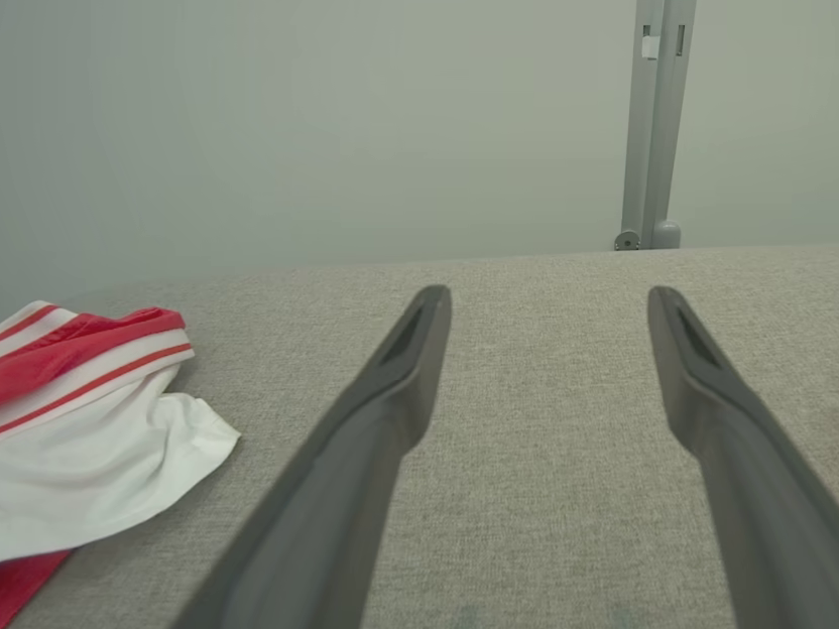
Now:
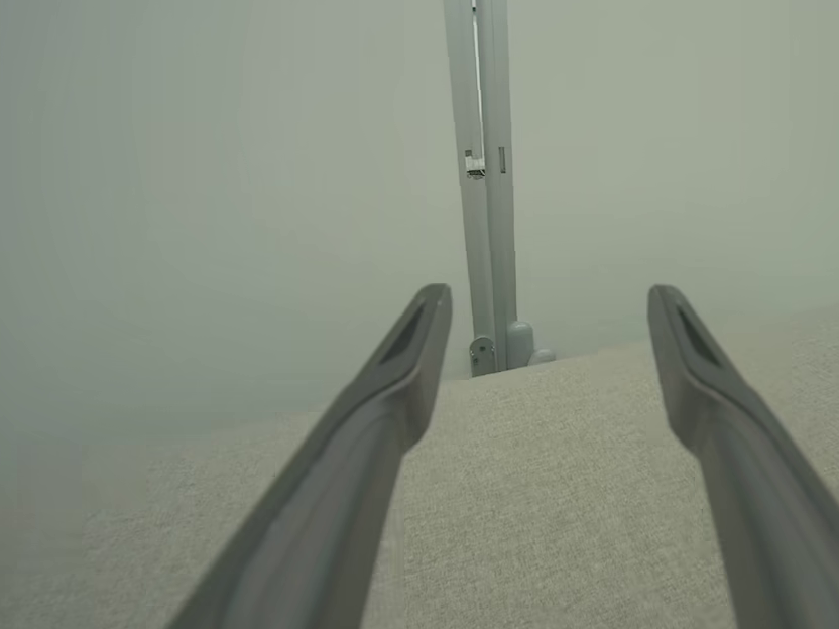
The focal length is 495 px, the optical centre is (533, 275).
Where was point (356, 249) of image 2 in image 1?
[520, 124]
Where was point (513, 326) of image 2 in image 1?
[661, 225]
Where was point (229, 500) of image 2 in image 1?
hidden
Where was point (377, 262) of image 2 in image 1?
[538, 140]
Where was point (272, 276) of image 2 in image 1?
[441, 144]
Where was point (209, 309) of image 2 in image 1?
[383, 170]
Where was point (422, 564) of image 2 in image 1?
[617, 379]
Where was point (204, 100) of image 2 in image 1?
out of view
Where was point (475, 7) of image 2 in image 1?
out of view
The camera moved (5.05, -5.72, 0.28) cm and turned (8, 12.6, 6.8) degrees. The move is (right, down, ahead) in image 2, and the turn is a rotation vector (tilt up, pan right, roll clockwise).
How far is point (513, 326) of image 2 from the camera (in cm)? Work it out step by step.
Match in image 1: (661, 225)
Lens distortion: small
With the camera's turn undone = (661, 225) rotated by (-8, -12.6, -6.8) degrees = (547, 287)
Parallax in y = 287 − 326 = -39 px
Pixels from centre = 287 − 275 = 12 px
Depth = (focal length × move down − pixels from centre × move ahead) / parallax = (495 × (-5.72) − 12 × 0.28) / (-39) = (-2831.4 − 3.36) / (-39) = -2834.76 / (-39) = 72.7 cm
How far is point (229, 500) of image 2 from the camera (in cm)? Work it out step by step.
Match in image 1: hidden, so can't triangulate
Depth by eye ≈ 28.2 cm
